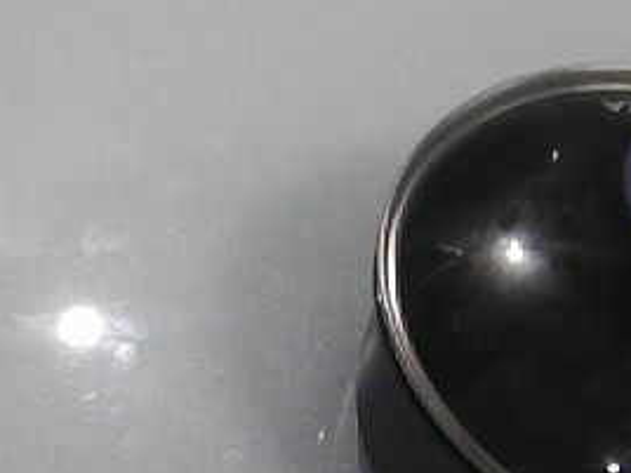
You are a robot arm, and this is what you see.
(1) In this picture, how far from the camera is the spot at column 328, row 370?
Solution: 42.5 centimeters
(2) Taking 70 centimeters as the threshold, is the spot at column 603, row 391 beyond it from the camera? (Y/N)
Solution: N
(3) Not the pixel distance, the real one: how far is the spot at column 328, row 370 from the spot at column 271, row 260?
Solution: 5.2 centimeters
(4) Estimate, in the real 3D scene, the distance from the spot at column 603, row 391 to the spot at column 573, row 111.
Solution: 10.6 centimeters
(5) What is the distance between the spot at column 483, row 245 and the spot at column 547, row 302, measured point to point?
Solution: 2.6 centimeters
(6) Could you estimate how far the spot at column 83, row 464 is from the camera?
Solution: 39.5 centimeters
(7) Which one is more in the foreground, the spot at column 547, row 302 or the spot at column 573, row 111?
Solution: the spot at column 547, row 302
